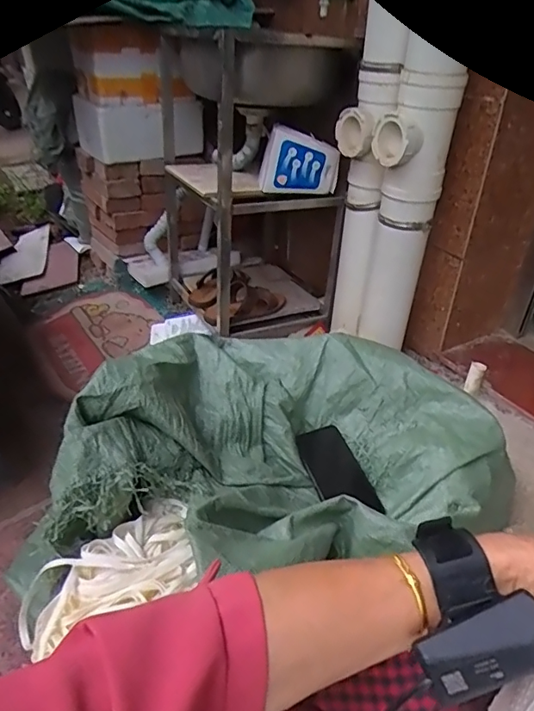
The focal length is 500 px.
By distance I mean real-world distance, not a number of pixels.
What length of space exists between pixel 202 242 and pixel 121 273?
0.963 feet

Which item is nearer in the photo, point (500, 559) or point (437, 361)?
point (500, 559)

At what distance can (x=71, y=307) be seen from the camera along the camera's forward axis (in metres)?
1.518

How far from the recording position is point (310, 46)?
1023 mm

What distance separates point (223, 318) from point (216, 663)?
3.328 feet

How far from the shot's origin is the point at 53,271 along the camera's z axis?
5.653 feet

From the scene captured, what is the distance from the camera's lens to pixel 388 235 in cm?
106.6

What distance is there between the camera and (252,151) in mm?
1270

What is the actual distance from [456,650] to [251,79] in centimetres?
109.7

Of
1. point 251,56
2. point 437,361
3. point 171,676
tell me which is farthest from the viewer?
point 437,361

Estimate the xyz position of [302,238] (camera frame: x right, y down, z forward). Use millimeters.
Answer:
(114, -375, 1588)

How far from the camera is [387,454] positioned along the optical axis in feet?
2.382

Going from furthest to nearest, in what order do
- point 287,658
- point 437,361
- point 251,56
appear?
point 437,361 → point 251,56 → point 287,658

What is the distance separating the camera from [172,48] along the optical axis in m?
1.235

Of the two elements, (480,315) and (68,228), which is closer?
(480,315)

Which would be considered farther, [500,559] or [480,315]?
[480,315]

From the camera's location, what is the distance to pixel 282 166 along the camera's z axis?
1.136 m

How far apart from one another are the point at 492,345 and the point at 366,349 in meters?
0.583

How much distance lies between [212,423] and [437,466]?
0.313 m

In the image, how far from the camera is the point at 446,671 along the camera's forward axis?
254mm

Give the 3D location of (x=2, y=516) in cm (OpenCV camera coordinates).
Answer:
(-47.2, 28.8, 88.7)

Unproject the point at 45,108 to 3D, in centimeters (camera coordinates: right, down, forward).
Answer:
(-70.3, -78.2, 158.0)

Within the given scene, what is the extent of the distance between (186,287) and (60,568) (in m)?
1.098
